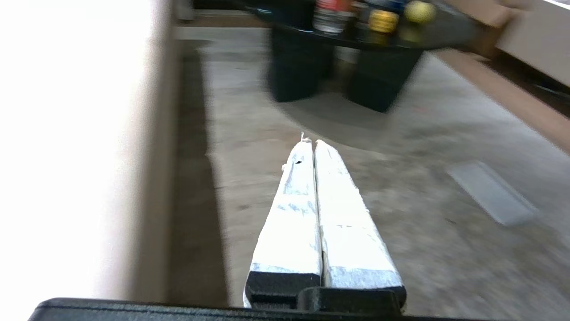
The camera is separated from the yellow die at (383, 20) by 87.5cm.
Weighing point (435, 58) against point (497, 212) for camera distance, the nearer is point (497, 212).
The distance between the lens and point (486, 48) is 198.9cm.
Comparing point (294, 51) and point (47, 173), the smaller distance from the camera belongs to point (47, 173).
The photo places point (197, 170) at a depth of 99.1cm.
The camera depth at point (467, 34) is 97.1cm.
A string stretched from point (197, 170) to the yellow die at (383, 20) would measure 76.8cm.
